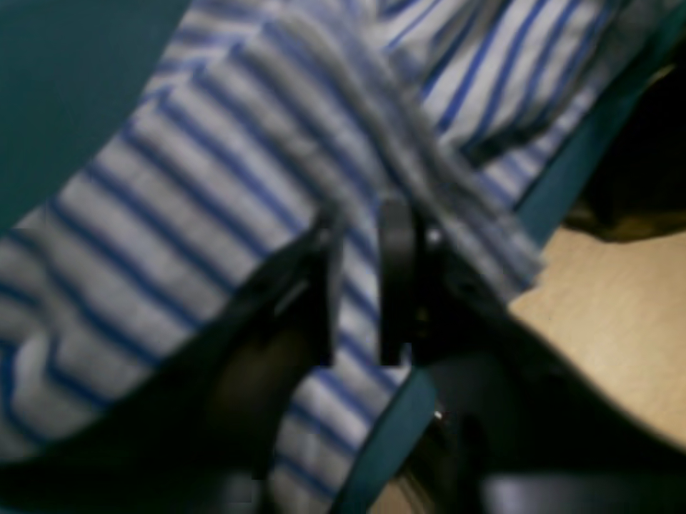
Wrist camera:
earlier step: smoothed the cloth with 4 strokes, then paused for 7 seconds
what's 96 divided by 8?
12
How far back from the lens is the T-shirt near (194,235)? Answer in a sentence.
The z-distance from the camera to the T-shirt near (194,235) is 17.3 centimetres.
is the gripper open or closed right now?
slightly open
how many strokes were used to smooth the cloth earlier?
4 strokes
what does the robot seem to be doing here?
it seems to be handling a piece of striped cloth, maybe to fold or pick it up.
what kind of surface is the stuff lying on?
it's lying on a dark teal surface, with a tan floor-like area beyond its edge.
